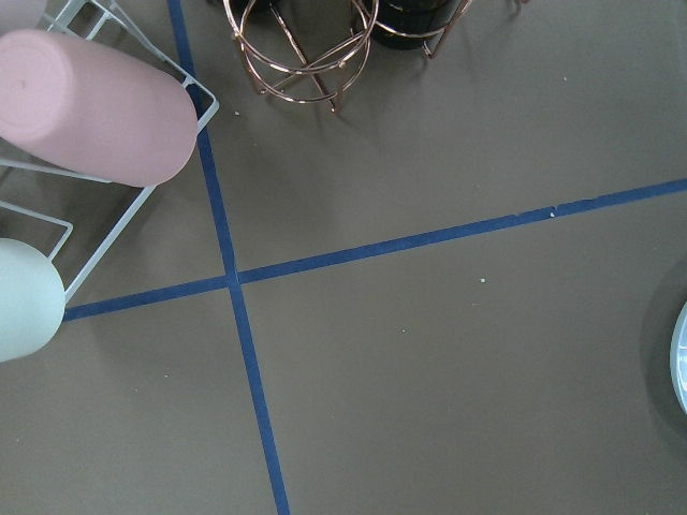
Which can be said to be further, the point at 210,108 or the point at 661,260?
the point at 661,260

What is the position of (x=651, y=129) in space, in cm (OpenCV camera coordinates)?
(25.1, -10.7, 40.7)

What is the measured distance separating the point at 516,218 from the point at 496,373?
12.7cm

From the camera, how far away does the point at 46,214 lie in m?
0.39

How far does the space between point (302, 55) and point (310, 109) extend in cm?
4.2

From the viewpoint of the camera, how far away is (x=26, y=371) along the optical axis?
0.39m

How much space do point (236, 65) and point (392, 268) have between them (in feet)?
0.66

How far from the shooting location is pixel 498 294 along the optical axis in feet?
1.33

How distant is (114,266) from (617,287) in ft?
1.33

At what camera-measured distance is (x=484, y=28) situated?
39.7cm

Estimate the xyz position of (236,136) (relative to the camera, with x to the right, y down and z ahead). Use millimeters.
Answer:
(-84, -97, 391)

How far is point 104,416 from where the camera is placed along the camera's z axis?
0.39 meters

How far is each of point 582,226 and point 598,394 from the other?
139mm

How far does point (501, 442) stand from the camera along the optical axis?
1.339 feet

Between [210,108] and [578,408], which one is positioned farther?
[578,408]

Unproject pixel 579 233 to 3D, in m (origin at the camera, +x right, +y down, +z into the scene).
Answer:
(0.191, -0.022, 0.406)

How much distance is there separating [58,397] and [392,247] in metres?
0.29

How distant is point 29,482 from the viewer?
1.283 ft

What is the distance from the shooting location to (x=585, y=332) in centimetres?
40.9

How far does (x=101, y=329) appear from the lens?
0.39 metres
